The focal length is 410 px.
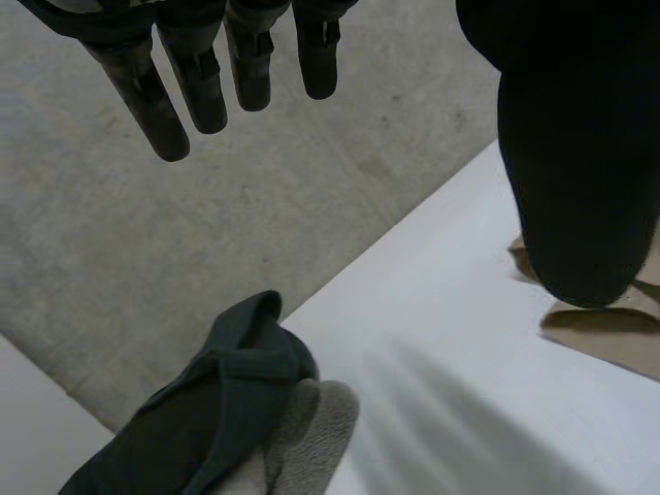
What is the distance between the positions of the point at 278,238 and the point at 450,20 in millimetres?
476

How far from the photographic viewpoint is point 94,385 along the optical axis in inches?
24.80

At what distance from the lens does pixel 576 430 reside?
0.204 meters

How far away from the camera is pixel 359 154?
0.683m

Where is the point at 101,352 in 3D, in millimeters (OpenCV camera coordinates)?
(-358, 158, 626)

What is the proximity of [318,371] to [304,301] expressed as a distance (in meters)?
0.264

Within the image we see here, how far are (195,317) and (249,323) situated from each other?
0.325 meters

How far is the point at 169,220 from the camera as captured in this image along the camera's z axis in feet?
2.056

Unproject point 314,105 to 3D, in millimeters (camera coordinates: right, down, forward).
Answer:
(-28, -236, 656)

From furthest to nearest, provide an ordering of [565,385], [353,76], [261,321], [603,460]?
[353,76] → [261,321] → [565,385] → [603,460]

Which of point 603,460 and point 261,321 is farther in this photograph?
point 261,321

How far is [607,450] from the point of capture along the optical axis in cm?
18.8

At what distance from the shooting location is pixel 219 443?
0.849 feet

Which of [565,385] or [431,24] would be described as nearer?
[565,385]

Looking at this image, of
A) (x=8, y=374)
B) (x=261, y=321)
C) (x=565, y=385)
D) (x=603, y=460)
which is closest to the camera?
(x=603, y=460)

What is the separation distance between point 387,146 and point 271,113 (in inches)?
7.90

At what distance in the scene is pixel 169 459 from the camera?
0.886 ft

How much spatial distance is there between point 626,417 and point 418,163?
564mm

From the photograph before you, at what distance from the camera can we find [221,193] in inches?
25.16

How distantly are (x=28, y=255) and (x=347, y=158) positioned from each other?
0.505 meters

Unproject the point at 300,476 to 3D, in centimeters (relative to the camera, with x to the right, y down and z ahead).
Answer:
(-2.1, 15.7, 28.0)

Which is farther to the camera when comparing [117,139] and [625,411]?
[117,139]

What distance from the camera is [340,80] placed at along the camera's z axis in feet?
2.167
